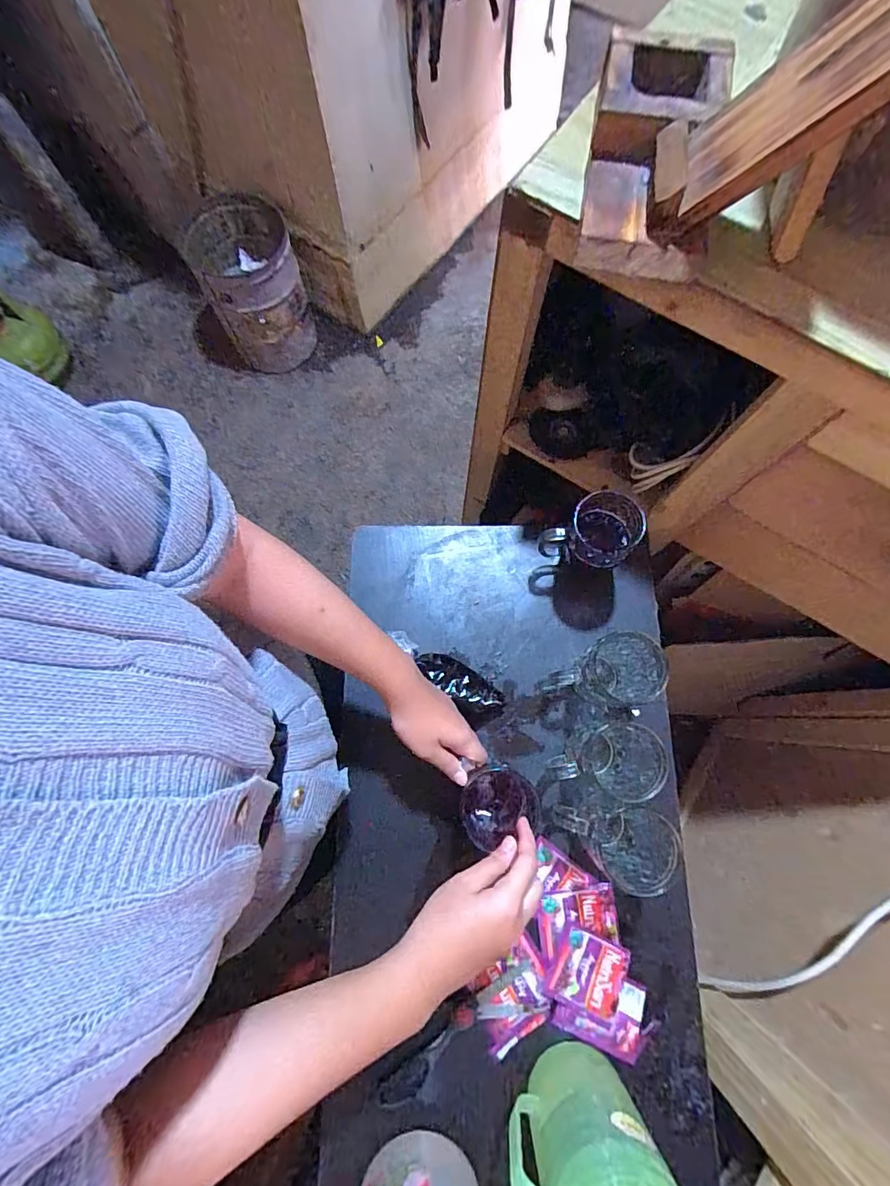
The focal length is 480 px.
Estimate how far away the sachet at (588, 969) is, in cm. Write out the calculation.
Edge pixels: (554, 959), (622, 987)
Physical size ≈ 7.7 cm
Size in the image = √((622 − 554)² + (987 − 959)²) = 74 px
Distance = focal length × physical size / size in the image = 480 × 7.7 / 74 = 49.9 cm
